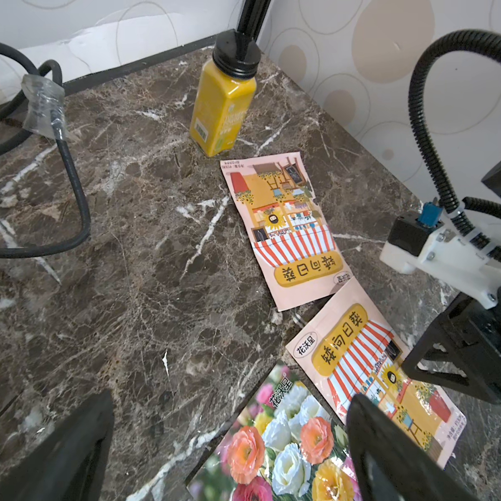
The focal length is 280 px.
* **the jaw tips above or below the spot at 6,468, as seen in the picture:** Above
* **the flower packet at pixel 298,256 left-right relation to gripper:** Right
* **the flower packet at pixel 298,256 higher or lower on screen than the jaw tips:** Higher
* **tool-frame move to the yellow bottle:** 0.001 meters to the left; 0.094 meters up; 0.231 meters forward
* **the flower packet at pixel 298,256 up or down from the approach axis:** Down
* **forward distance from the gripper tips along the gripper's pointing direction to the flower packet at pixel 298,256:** 0.206 meters
